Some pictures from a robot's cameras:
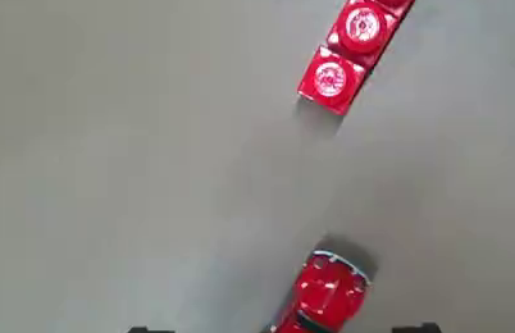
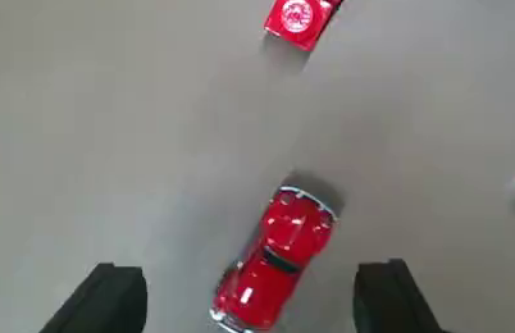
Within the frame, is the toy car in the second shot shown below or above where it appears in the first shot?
Above.
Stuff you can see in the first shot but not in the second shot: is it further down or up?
Up.
